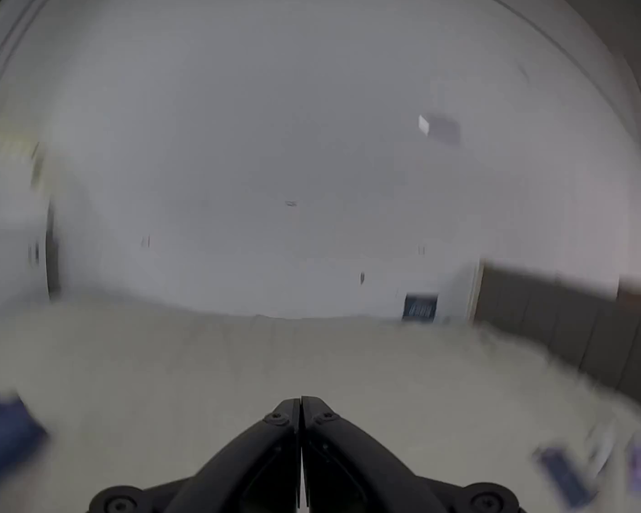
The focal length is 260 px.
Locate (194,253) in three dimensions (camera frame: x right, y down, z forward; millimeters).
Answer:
(-539, -22, 1029)

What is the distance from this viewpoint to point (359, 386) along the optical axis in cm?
54.3

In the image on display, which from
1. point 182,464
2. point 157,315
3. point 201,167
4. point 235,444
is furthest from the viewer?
point 201,167

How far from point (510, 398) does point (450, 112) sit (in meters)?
1.336

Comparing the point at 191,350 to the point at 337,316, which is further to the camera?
the point at 337,316

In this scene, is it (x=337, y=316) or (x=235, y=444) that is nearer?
(x=235, y=444)

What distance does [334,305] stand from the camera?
3.716 feet

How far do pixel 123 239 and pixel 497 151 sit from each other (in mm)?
2008

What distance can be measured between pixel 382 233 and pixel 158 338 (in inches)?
38.50

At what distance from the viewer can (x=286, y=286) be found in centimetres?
109.6

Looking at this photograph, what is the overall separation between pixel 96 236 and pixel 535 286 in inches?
74.80

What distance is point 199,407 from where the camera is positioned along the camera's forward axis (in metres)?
0.403

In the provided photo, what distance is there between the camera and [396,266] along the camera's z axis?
1.163m

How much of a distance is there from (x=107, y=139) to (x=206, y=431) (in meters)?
1.365

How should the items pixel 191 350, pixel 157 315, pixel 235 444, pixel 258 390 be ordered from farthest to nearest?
pixel 157 315 → pixel 191 350 → pixel 258 390 → pixel 235 444

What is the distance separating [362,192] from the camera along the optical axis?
1115 millimetres

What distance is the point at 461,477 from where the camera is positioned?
26.0 cm

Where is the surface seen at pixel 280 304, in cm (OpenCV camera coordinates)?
(-17.1, 20.8, 109.7)

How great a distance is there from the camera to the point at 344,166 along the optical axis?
1096 mm

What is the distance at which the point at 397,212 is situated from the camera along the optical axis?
3.759 ft

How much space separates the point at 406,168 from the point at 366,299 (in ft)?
2.084

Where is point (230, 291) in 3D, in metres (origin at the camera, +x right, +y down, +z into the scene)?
(-0.387, 0.144, 1.061)

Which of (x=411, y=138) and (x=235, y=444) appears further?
(x=411, y=138)
